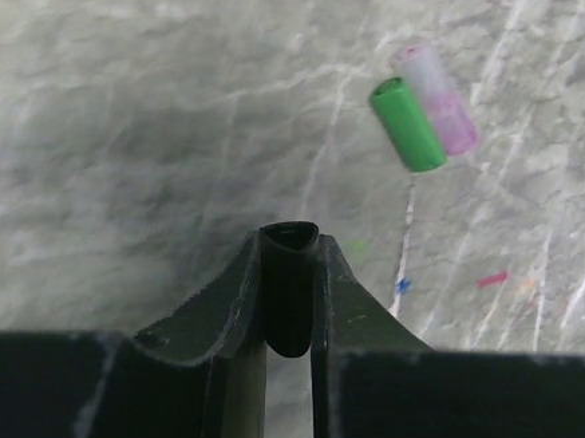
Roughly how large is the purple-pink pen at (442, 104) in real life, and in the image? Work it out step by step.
True size ≈ 3.9 cm
Edge pixels: (408, 47), (469, 149)
Size in the image = √((469 − 408)² + (149 − 47)²) = 119 px
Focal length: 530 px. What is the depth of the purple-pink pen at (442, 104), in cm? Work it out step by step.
Depth = focal length × true size / size in the image = 530 × 3.9 / 119 = 17.4 cm
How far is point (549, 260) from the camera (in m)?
0.221
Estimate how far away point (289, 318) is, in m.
0.122
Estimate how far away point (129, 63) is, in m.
0.128
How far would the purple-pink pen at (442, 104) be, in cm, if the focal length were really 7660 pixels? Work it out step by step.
Depth = focal length × true size / size in the image = 7660 × 3.9 / 119 = 251.0 cm
